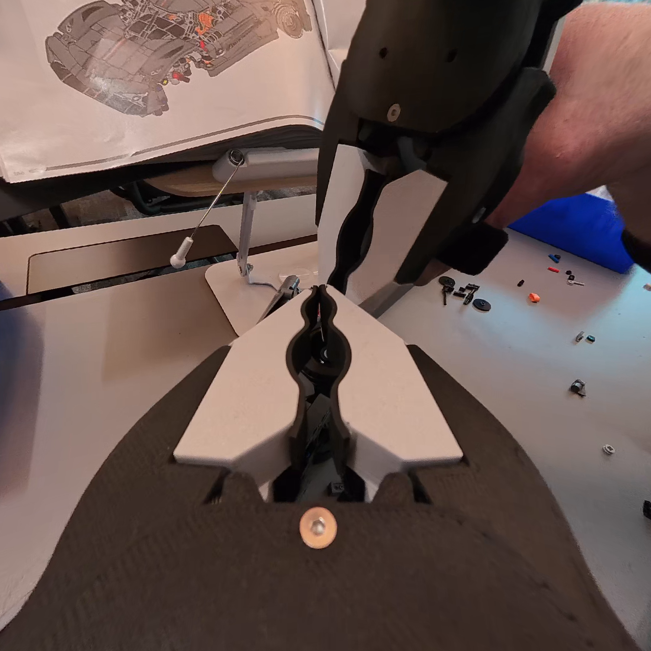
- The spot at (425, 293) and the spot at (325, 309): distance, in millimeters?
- 338 mm
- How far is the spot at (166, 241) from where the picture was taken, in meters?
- 0.453 m
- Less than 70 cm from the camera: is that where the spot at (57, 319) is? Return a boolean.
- true
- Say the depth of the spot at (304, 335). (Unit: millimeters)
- 102 mm
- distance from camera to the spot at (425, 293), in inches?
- 16.8 in
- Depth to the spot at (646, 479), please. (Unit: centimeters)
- 26.7 cm
